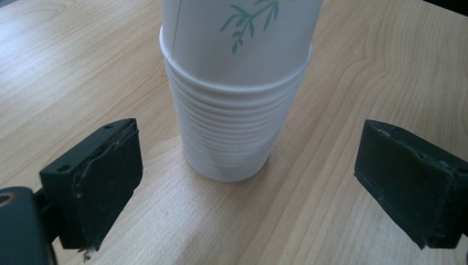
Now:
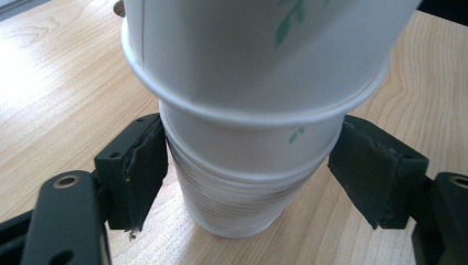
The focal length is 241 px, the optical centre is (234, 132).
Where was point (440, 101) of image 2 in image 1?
[419, 80]
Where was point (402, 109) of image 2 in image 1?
[382, 86]
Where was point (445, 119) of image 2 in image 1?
[420, 96]
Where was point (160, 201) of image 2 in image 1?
[162, 151]
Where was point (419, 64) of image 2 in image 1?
[405, 47]
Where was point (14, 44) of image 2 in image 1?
[37, 18]
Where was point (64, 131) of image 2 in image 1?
[82, 93]
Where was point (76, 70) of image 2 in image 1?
[91, 42]
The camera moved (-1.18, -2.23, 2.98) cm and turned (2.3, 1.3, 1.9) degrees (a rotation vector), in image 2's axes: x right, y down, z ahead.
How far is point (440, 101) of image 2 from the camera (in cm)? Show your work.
In image 1: (419, 80)
Lens distortion: small
With the camera's turn undone = (419, 80) rotated by (-2.3, -1.3, -1.9) degrees = (407, 85)
Shift in x = 407 − 440 = -33 px
Pixels from centre = 407 − 234 = 173 px
Depth = (focal length × move right − pixels from centre × move ahead) / shift = (241 × (-1.18) − 173 × 2.98) / (-33) = (-284.38 − 515.54) / (-33) = -799.92 / (-33) = 24.2 cm
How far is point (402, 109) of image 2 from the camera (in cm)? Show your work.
In image 1: (382, 86)
Lens distortion: small
With the camera's turn undone = (382, 86) rotated by (-2.3, -1.3, -1.9) degrees = (372, 92)
Shift in x = 372 − 402 = -30 px
Pixels from centre = 372 − 234 = 138 px
Depth = (focal length × move right − pixels from centre × move ahead) / shift = (241 × (-1.18) − 138 × 2.98) / (-30) = (-284.38 − 411.24) / (-30) = -695.62 / (-30) = 23.2 cm
